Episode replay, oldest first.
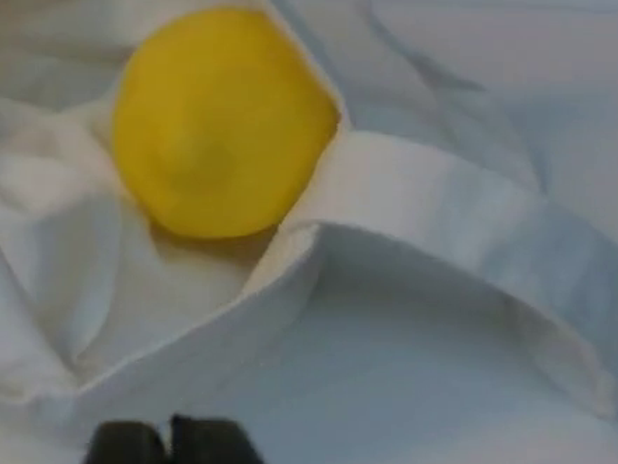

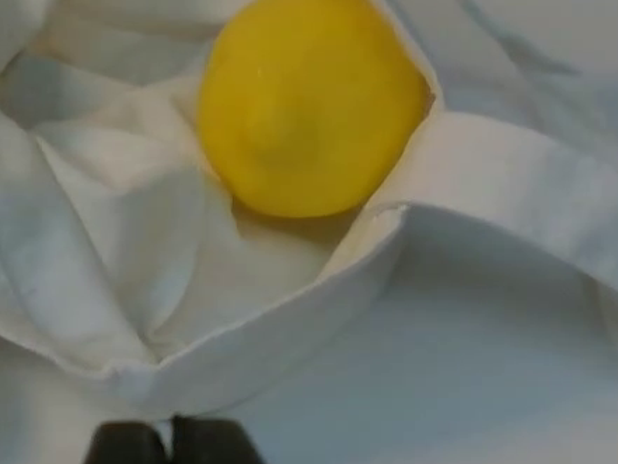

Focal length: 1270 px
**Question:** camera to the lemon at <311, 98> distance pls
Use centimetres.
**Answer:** 34.0

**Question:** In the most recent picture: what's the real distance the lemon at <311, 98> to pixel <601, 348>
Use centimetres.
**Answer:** 11.7

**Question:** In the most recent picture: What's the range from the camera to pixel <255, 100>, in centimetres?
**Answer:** 34.1

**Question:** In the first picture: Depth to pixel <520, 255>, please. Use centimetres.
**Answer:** 30.7

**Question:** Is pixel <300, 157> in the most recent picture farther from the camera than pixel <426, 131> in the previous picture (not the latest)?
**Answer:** Nope

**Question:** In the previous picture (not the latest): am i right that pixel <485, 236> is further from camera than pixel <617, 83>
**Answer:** Nope

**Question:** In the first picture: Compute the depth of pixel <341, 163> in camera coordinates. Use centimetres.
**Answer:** 32.0

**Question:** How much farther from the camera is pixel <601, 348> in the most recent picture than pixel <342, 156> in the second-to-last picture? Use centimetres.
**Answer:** 6.6

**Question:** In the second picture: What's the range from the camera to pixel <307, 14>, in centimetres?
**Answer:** 34.9

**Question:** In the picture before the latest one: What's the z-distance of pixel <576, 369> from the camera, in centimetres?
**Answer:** 35.8

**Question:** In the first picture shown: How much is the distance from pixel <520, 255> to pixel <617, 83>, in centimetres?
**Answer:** 25.3

